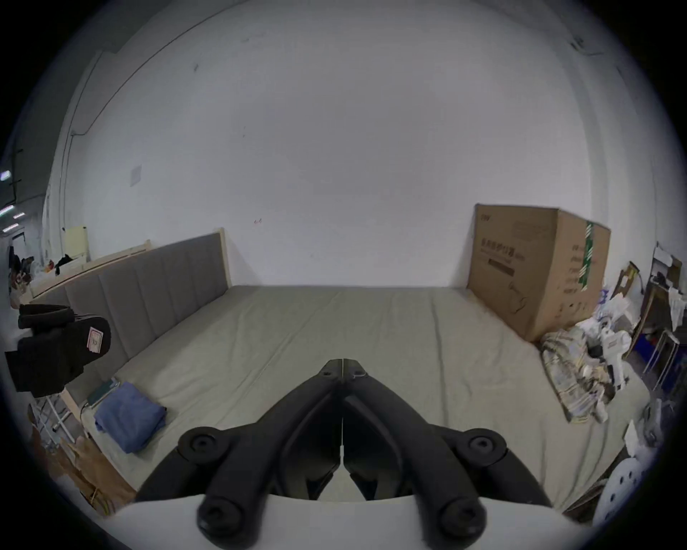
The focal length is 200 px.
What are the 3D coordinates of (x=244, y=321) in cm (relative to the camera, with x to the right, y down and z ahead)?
(-41.8, 19.2, 78.1)

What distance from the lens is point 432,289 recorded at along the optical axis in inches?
42.03

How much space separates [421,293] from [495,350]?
0.53 meters

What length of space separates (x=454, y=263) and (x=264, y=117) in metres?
1.41

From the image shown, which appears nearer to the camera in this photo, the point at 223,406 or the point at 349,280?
the point at 223,406

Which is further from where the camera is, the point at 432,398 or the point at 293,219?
the point at 293,219

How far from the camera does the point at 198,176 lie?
3.374ft

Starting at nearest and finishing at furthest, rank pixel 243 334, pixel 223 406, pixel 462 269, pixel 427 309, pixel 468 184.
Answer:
pixel 223 406
pixel 243 334
pixel 427 309
pixel 468 184
pixel 462 269

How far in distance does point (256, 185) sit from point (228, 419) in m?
1.12

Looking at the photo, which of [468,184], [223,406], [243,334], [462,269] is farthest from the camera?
[462,269]

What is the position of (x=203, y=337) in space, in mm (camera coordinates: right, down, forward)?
(-541, 240, 638)

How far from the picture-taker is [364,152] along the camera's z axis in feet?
3.04

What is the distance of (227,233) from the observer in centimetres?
113.0

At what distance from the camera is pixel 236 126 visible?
916 mm

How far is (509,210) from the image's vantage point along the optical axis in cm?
66.9

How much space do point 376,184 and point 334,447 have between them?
3.517 feet

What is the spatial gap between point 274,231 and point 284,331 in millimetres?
628

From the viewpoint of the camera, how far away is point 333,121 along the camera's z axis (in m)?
0.88

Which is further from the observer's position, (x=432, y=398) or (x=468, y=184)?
(x=468, y=184)

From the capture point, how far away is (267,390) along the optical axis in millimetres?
443

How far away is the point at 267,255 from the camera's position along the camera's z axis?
3.776 ft

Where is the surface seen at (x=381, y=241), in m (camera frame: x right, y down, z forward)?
(0.205, -0.183, 1.066)

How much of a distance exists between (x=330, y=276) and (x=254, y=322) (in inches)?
20.27
